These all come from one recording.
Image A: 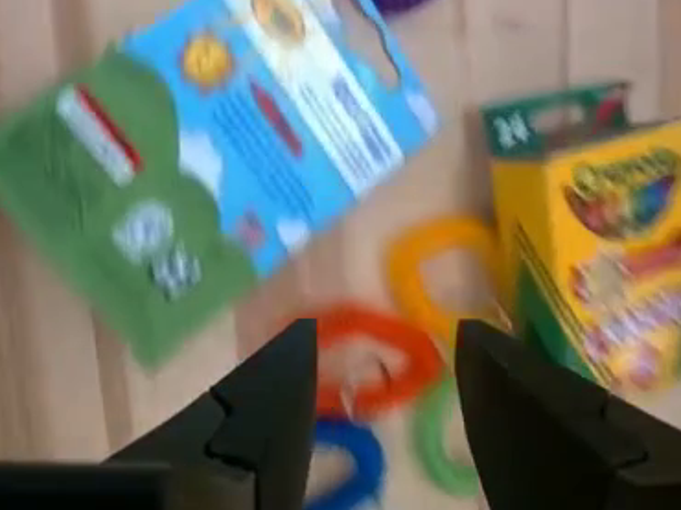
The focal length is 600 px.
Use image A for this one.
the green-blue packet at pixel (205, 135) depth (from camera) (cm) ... 15.8
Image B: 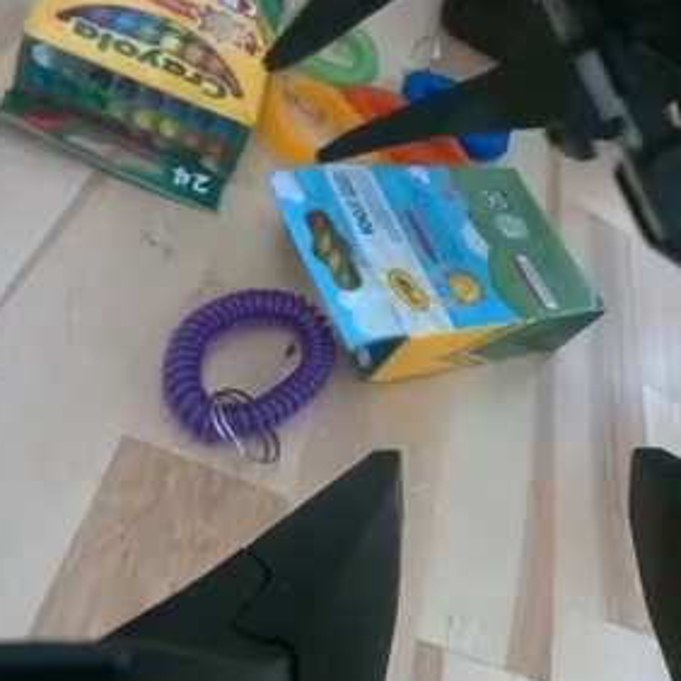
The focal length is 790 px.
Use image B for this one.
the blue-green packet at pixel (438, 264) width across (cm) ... 7.4
